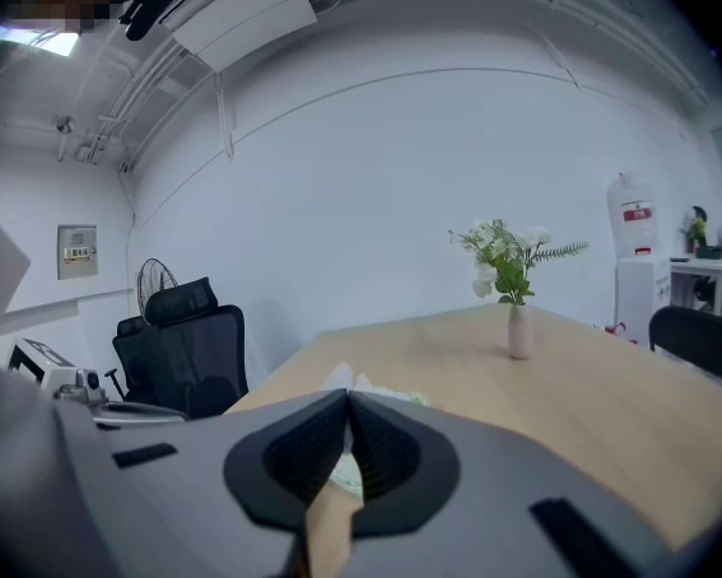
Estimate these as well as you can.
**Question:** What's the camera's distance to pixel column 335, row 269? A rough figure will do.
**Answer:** 38 inches

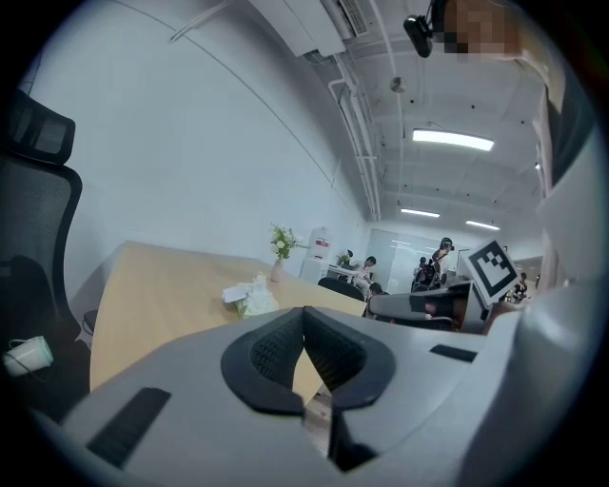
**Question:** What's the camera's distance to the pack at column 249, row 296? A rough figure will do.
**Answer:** 14 inches

